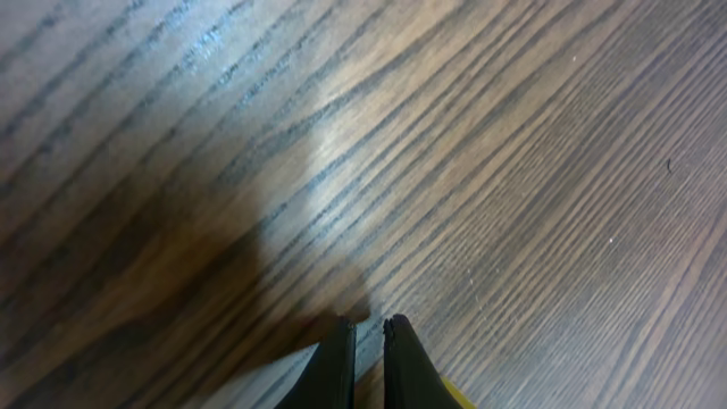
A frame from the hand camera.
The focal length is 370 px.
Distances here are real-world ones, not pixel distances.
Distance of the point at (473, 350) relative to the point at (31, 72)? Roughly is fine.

about 14 cm

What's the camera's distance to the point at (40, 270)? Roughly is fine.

about 7 cm

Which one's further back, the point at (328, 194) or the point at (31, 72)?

the point at (328, 194)

